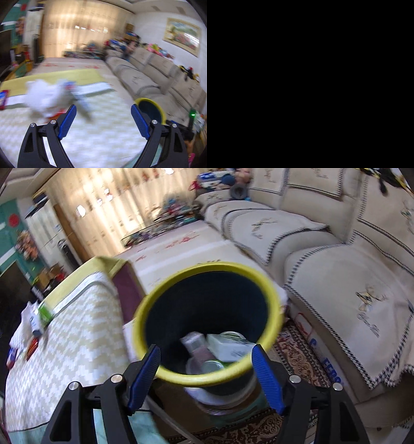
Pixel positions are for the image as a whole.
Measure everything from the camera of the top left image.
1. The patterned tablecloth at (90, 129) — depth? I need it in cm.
21.0 cm
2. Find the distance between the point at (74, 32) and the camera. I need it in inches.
83.5 in
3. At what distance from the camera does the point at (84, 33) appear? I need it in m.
2.214 m
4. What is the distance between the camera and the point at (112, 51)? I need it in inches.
80.9 in
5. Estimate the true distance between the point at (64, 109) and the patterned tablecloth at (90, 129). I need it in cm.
10.2 cm
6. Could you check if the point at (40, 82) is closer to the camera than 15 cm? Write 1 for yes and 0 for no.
0
